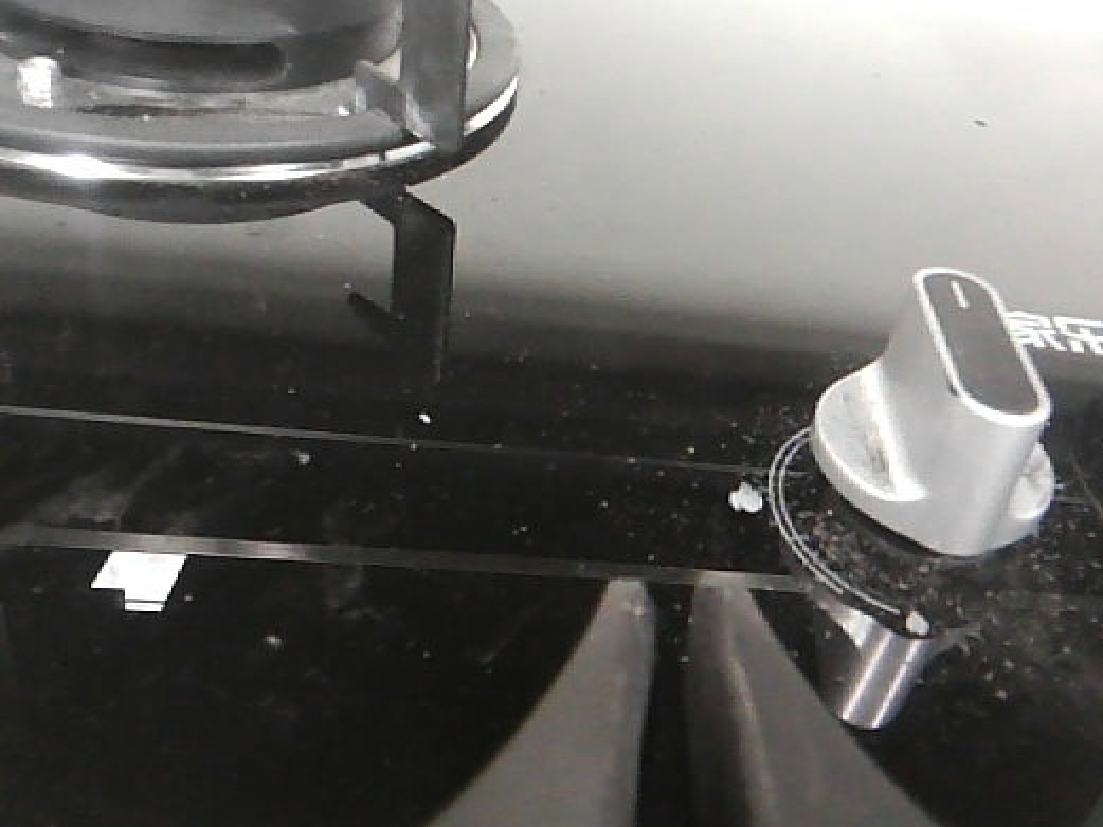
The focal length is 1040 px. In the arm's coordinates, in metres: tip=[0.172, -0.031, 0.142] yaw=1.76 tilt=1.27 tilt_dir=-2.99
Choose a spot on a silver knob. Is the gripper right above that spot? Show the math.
Silver knob: at (928, 434)
Where the gripper would land: (627, 818)
Error right in the image ~ 0.043 m
Error up in the image ~ 0.055 m
Image right, in the arm's axes = (cos(yaw), sin(yaw)) = (cos(1.76), sin(1.76)) = (-0.188, 0.982)
Image up, in the arm's axes = (-sin(yaw), cos(yaw)) = (-0.982, -0.188)
Move = error right * image right + error up * image up = 0.043 * (-0.188, 0.982) + 0.055 * (-0.982, -0.188) = (-0.062, 0.032) m
New position = tip + move = (0.172, -0.031) + (-0.062, 0.032) = (0.110, 0.001) m
Distance to move = sqrt((-0.062)**2 + 0.032**2) = 0.070 m
Lined up (within 0.02 m)? 0.070 >= 0.02, so no
